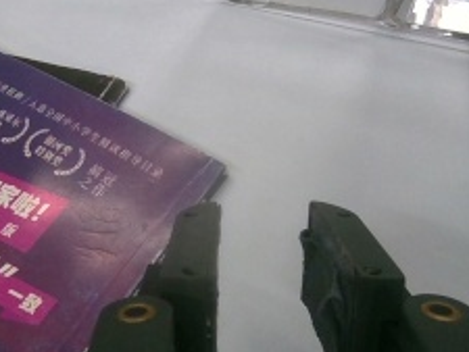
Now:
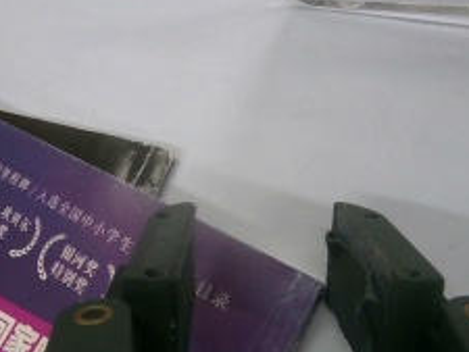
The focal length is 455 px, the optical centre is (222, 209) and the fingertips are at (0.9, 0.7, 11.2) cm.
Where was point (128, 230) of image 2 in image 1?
[96, 128]
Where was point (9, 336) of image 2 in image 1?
out of view
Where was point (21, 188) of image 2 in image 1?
[16, 98]
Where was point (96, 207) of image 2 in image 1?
[75, 113]
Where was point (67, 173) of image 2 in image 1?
[54, 91]
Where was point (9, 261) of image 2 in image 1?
[0, 145]
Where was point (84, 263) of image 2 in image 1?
[62, 147]
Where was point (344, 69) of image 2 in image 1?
[250, 41]
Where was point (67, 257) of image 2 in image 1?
[49, 143]
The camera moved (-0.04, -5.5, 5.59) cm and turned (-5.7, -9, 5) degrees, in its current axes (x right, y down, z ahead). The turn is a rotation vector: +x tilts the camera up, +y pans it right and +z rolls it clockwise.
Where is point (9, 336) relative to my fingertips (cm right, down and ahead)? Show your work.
Match in image 1: out of view, so can't triangulate
Depth by eye ≈ 12.4 cm
Right of the camera = (x - centre x) * depth / focal length = (9 - 222) * 12.4 / 455 = -5.8 cm
Down from the camera = (y - centre y) * depth / focal length = (336 - 209) * 12.4 / 455 = 3.5 cm
Offset = (right, down, depth) - fingertips = (-5.8, 3.5, 12.4) - (0.9, 0.7, 11.2) = (-6.7, 2.8, 1.2) cm
Would the fingertips close on that exact spot? no
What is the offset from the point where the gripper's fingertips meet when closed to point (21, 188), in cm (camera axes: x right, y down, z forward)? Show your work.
Match in image 1: (16, 98)
Lens distortion: small
With the camera's turn undone = (16, 98) rotated by (5.7, 9, -5) degrees = (82, 72)
Shift in y = 72 - 188 = -116 px
Pixels from centre = 72 - 209 = -137 px
Depth = (focal length * move down - pixels from centre * move ahead) / shift = (455 * (-5.5) - (-137) * 5.59) / (-116) = (-2502.5 - (-765.83)) / (-116) = -1736.67 / (-116) = 15.0 cm
Right of the camera = (x - centre x) * depth / focal length = (21 - 222) * 15.0 / 455 = -6.6 cm
Down from the camera = (y - centre y) * depth / focal length = (188 - 209) * 15.0 / 455 = -0.7 cm
Offset = (right, down, depth) - fingertips = (-6.6, -0.7, 15.0) - (0.9, 0.7, 11.2) = (-7.5, -1.4, 3.8) cm
Would the fingertips close on that exact spot? no
